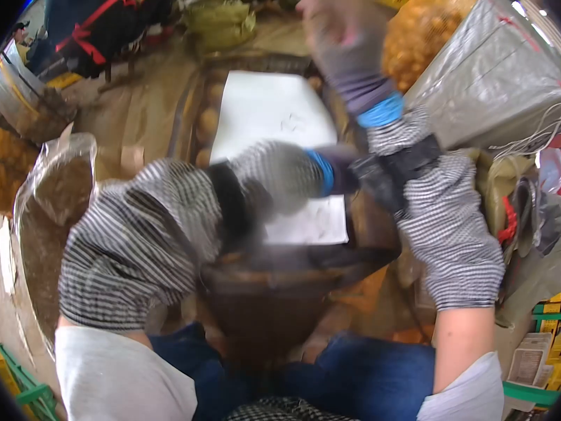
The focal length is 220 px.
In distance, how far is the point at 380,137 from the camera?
18.9cm

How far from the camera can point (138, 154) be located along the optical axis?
1.286 feet

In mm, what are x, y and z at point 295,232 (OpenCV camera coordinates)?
(28, 42, 414)

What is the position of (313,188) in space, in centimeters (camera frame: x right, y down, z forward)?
(3.0, -2.0, 19.5)

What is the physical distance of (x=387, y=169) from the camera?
0.644ft

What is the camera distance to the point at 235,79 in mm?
485

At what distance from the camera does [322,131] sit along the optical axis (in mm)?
496

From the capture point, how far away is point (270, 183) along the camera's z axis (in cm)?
17.9

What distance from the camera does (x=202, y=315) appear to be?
50.0 centimetres

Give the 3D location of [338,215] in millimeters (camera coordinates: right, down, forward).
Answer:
(117, 11, 430)

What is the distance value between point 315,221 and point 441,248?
26.9 cm

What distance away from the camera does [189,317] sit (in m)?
0.50

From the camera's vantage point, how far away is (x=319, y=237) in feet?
1.35
